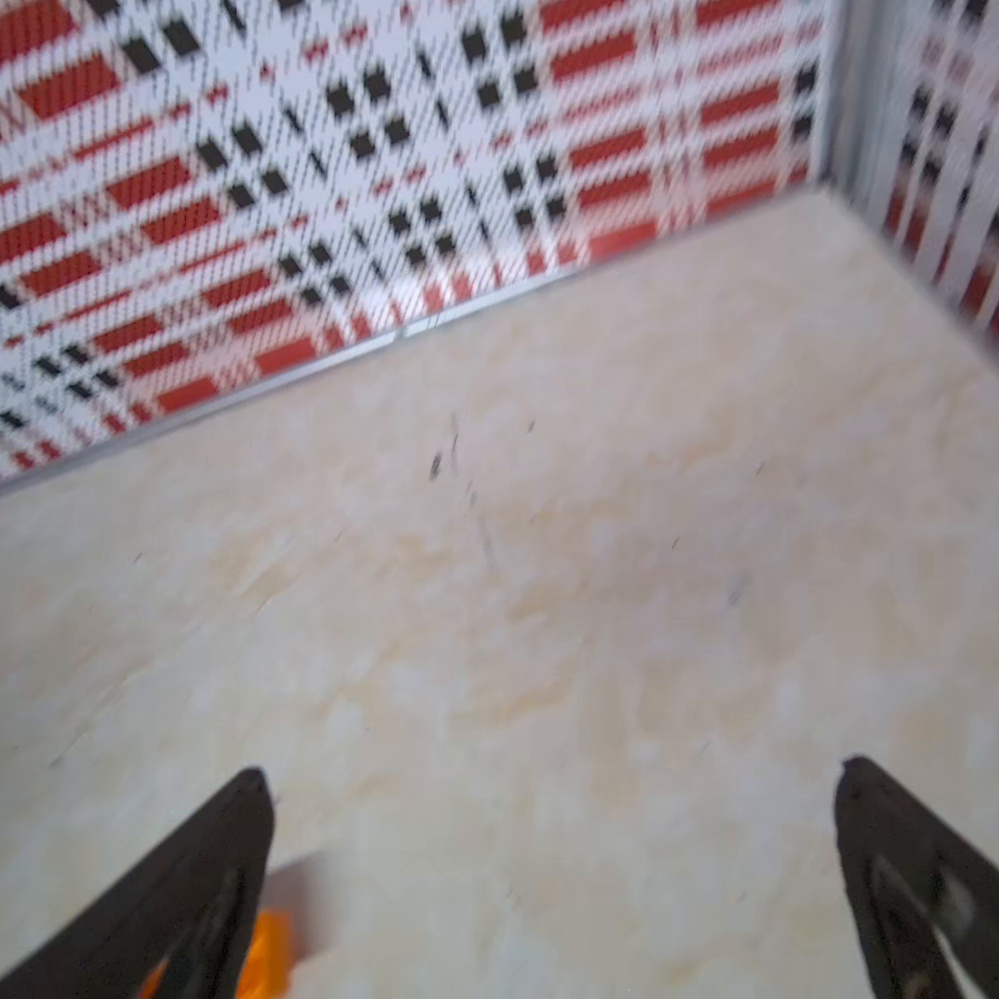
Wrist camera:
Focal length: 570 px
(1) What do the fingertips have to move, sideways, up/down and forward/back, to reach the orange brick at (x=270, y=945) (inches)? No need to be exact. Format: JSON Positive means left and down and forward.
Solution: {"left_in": 5, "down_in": 9, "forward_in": 4}
